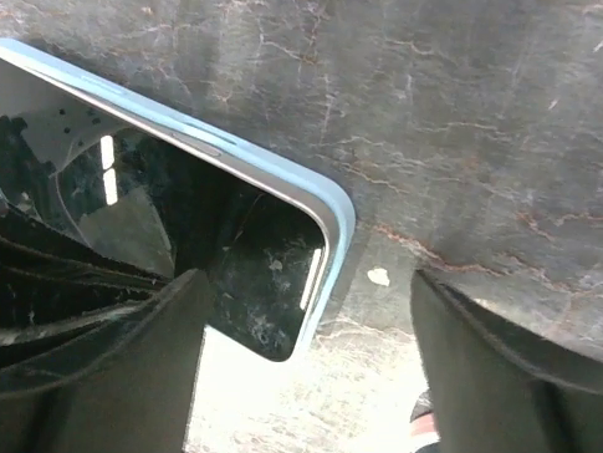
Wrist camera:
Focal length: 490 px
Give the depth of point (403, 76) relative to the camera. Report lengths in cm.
12.8
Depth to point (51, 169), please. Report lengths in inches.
7.3
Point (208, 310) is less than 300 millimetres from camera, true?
Yes.
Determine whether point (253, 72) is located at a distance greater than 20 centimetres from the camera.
No.
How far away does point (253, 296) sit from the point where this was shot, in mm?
166
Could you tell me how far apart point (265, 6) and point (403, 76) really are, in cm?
4.4
